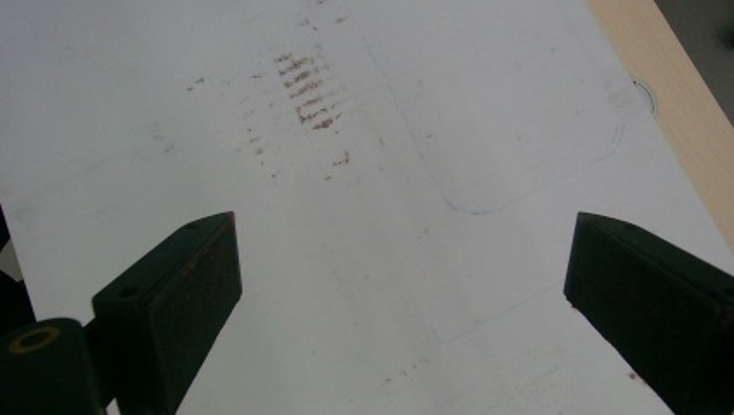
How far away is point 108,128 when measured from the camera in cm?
28.7

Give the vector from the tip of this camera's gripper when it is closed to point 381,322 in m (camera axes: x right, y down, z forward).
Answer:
(0.002, 0.078, 0.163)

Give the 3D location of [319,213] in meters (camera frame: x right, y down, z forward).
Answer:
(-0.036, 0.005, 0.287)

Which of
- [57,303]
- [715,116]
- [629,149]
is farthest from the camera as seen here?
[715,116]

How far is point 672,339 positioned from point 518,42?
319 mm

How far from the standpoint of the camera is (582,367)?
280 millimetres

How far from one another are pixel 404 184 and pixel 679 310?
0.772ft

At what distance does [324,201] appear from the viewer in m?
0.29

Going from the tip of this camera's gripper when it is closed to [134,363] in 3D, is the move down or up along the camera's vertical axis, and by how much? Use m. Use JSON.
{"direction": "down", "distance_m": 0.019}

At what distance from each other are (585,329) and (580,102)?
0.19 meters

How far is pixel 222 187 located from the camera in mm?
285

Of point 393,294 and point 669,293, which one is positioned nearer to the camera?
point 669,293

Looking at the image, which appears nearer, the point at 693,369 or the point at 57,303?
the point at 693,369

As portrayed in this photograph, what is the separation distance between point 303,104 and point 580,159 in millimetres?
232

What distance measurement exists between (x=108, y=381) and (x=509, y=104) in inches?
12.70

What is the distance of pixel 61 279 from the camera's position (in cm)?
26.6

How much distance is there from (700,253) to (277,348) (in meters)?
0.34

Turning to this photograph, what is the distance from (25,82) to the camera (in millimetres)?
289

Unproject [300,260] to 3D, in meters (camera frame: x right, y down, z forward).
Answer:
(-0.049, 0.040, 0.280)

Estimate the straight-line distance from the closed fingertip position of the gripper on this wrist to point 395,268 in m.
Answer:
0.18

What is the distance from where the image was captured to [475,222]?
294 mm

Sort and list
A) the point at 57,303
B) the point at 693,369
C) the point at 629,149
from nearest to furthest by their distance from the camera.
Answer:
1. the point at 693,369
2. the point at 57,303
3. the point at 629,149

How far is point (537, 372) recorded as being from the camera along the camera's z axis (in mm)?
277

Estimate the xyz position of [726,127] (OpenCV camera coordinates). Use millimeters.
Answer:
(336, -75, 350)

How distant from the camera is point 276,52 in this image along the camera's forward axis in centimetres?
30.8

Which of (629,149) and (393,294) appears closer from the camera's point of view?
(393,294)

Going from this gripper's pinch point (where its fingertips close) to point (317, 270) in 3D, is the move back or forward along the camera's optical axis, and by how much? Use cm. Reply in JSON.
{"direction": "forward", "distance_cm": 16.7}
